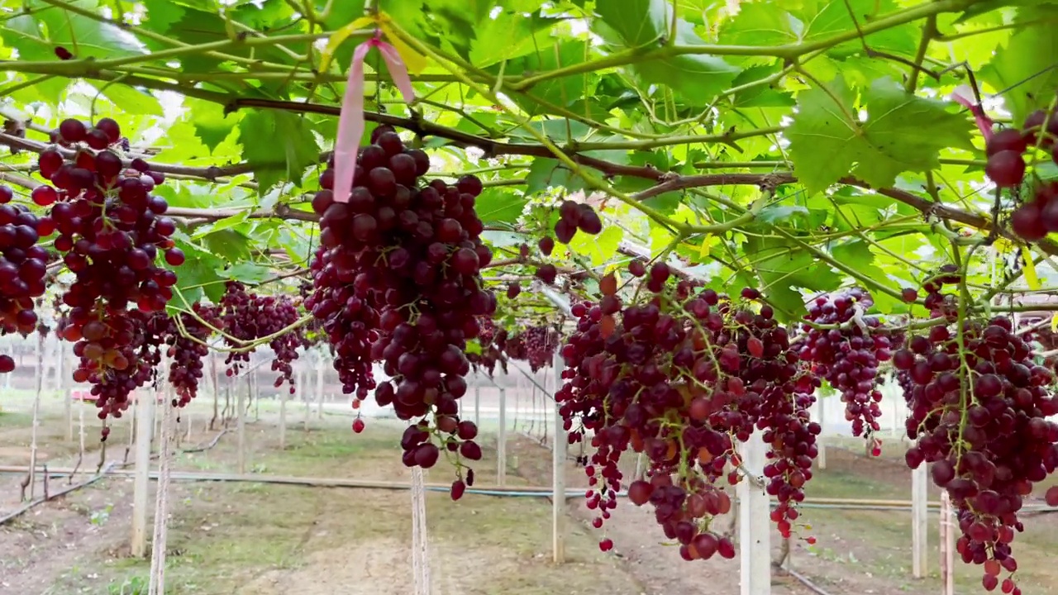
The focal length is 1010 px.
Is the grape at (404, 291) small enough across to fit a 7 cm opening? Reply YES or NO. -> NO
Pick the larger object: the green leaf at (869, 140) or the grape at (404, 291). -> It'd be the grape.
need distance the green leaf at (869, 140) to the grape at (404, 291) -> Roughly 38.8 cm.
